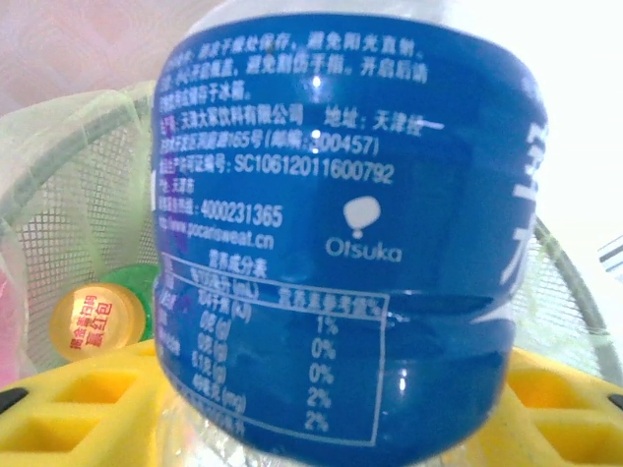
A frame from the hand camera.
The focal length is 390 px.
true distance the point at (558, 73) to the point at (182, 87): 35 centimetres
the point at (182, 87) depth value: 6 centimetres
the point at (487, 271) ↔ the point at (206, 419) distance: 5 centimetres
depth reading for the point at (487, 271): 6 centimetres
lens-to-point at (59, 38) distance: 24 centimetres
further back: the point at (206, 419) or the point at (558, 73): the point at (558, 73)
